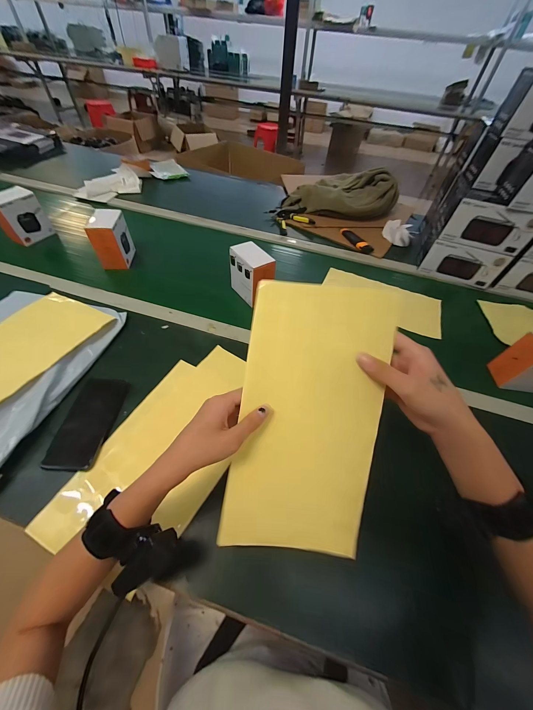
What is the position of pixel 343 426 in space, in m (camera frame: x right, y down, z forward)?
(0.092, 0.086, 0.308)

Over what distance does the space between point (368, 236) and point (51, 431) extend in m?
0.992

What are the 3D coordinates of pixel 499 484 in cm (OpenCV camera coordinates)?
(22.0, 12.3, 24.2)

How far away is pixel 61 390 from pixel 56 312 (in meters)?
0.185

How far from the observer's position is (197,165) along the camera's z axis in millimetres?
1657

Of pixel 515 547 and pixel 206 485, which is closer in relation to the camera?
pixel 515 547

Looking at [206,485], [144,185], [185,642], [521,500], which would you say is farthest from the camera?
[144,185]

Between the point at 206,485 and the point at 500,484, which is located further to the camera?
the point at 206,485

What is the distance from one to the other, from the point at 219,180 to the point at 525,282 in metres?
1.205

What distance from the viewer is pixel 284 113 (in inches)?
84.75

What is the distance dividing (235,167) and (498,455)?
6.948 feet

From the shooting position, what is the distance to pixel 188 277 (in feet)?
2.556

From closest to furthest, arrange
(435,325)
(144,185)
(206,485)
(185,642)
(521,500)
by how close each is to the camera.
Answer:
(521,500), (206,485), (185,642), (435,325), (144,185)

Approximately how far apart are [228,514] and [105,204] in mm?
1099

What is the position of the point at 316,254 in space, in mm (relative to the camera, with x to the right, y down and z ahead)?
(167, -335, 854)

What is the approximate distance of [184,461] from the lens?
266mm

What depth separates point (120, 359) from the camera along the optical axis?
512 mm

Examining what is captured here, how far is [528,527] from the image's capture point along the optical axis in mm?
237

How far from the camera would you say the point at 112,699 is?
2.478 ft

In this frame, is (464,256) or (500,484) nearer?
(500,484)

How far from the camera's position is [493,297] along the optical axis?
0.774 meters

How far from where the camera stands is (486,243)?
681mm

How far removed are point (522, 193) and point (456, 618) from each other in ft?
2.683
